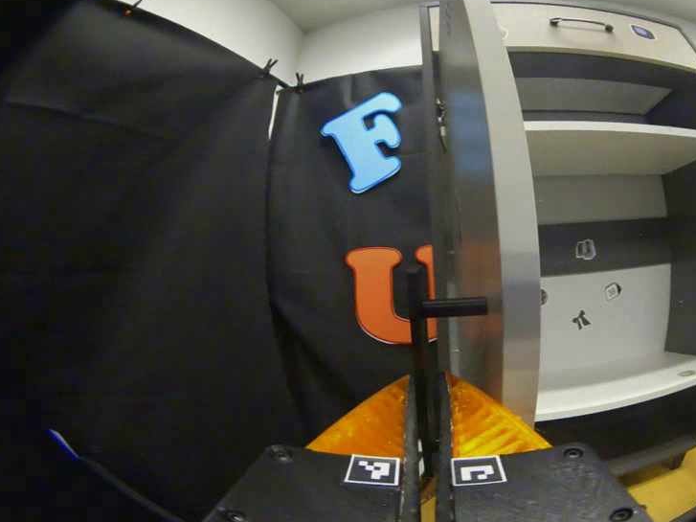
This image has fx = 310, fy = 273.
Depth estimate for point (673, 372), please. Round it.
0.27 m from the camera.
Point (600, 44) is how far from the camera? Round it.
Depth: 0.22 m.
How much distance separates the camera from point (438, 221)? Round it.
Estimated at 0.31 m.
